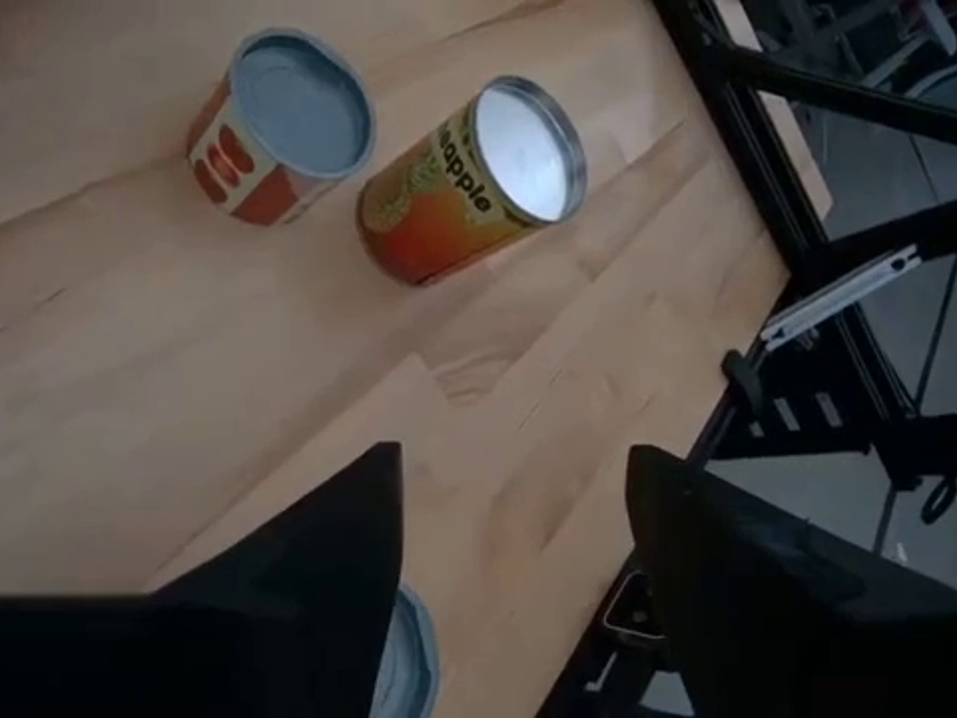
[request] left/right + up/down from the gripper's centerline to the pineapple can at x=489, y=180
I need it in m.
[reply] The move is 0.001 m to the left and 0.036 m up.
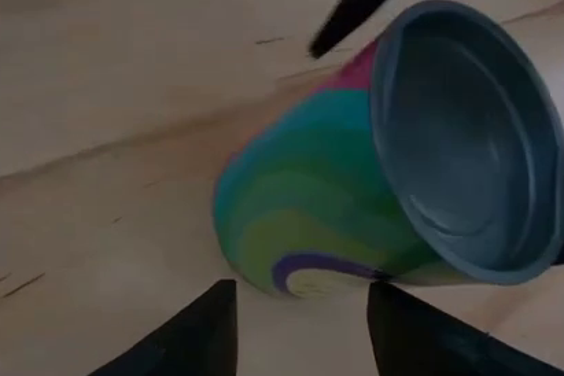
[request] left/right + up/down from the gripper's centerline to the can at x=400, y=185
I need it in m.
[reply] The move is 0.015 m to the right and 0.034 m up.
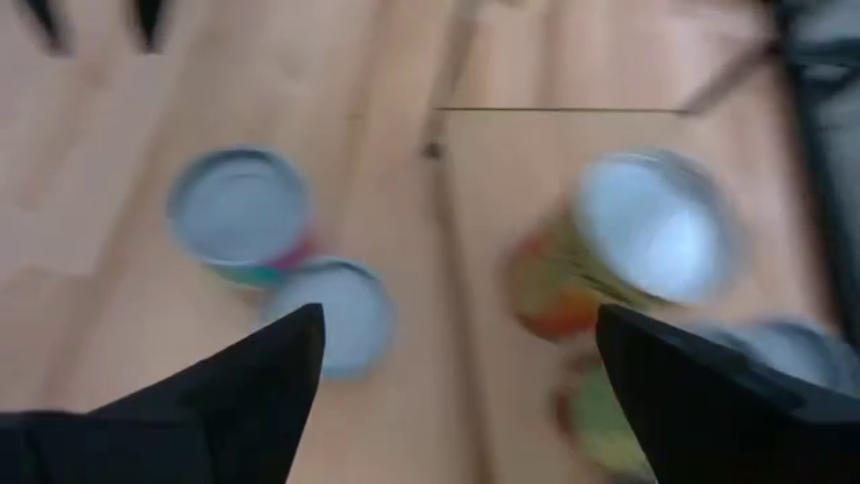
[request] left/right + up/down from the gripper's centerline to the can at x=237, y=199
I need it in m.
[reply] The move is 0.104 m to the left and 0.001 m up.
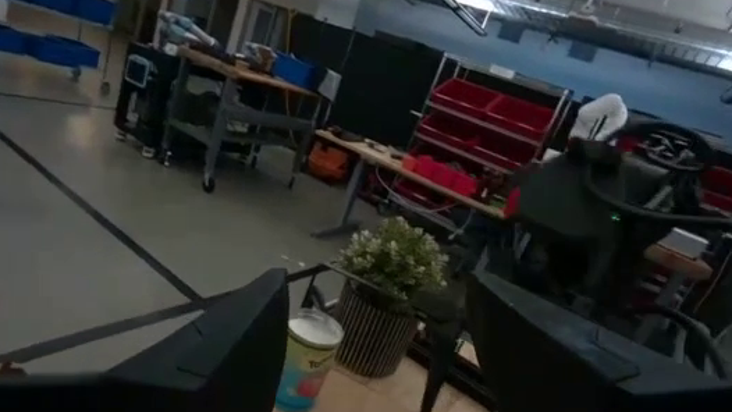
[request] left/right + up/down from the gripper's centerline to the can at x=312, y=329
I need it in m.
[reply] The move is 0.048 m to the left and 0.230 m down.
